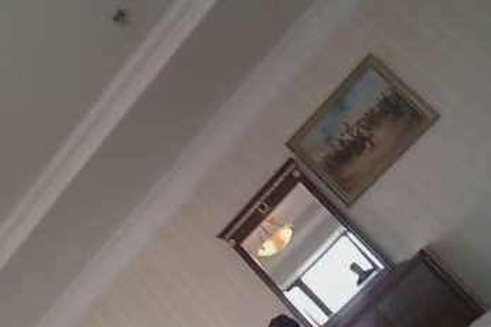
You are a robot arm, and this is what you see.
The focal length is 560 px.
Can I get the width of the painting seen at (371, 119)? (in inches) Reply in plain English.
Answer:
The painting seen at (371, 119) has a width of 30.2 inches.
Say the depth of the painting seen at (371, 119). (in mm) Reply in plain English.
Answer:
From the lens, the painting seen at (371, 119) is about 3486 millimeters away.
